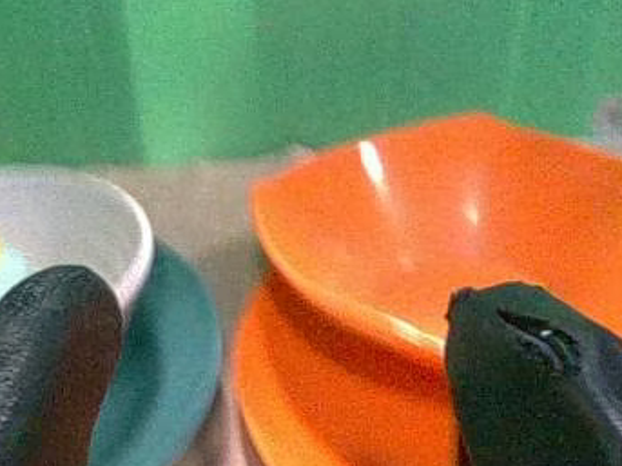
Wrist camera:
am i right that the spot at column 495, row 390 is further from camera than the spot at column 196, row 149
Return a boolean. False
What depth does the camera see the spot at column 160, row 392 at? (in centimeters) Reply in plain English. The camera is 27.9 centimetres from the spot at column 160, row 392.
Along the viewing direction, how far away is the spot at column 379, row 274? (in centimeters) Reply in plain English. Roughly 36.8 centimetres.
